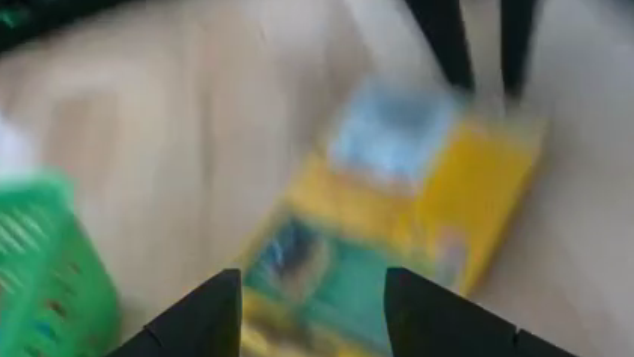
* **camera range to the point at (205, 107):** 0.245m
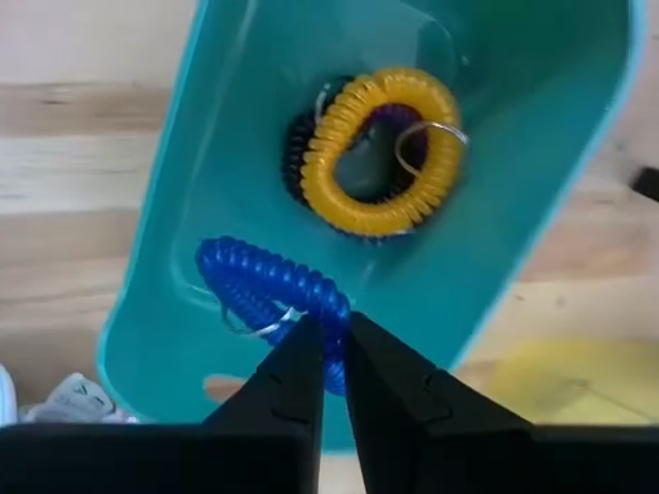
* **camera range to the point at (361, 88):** 0.129m
